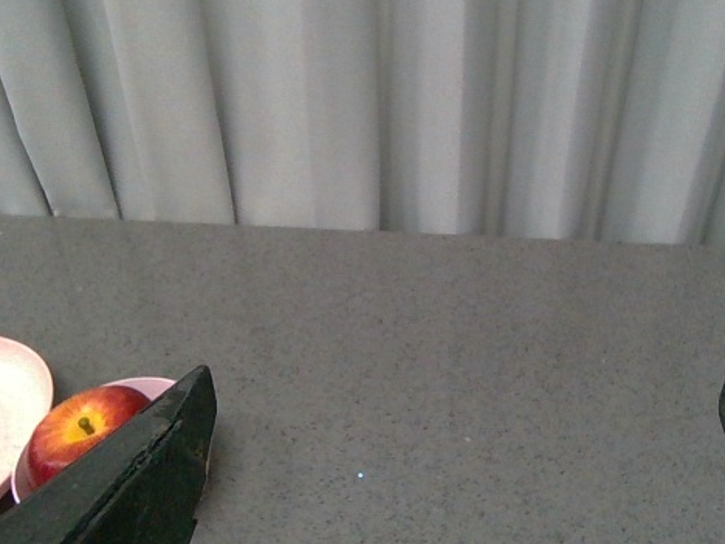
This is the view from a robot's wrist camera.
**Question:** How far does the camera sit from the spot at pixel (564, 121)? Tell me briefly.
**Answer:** 648mm, roughly.

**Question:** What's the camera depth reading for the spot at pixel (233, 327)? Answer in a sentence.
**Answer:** The depth is 591mm.

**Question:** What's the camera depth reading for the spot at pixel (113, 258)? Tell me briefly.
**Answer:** 701mm or so.

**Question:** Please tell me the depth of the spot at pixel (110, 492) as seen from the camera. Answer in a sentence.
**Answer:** That's 74mm.

